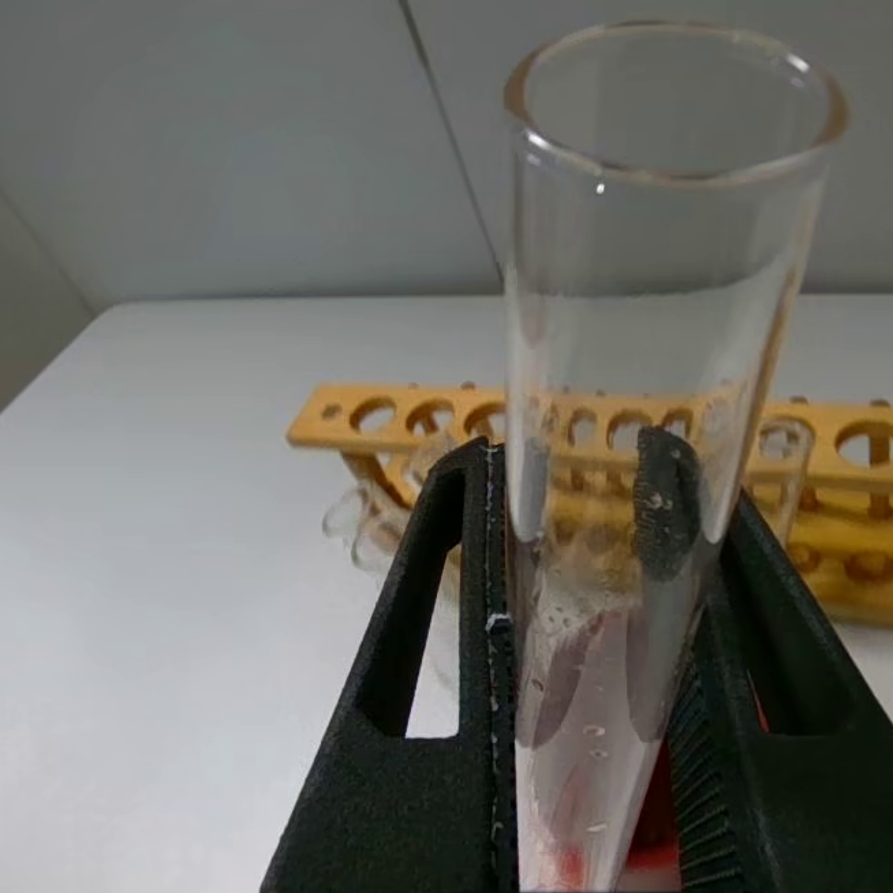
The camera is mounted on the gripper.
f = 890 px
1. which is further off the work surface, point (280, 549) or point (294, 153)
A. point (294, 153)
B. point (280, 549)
A.
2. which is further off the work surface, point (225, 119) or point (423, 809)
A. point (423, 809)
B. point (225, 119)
A.
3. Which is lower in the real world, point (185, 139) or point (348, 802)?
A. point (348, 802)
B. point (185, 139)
B.
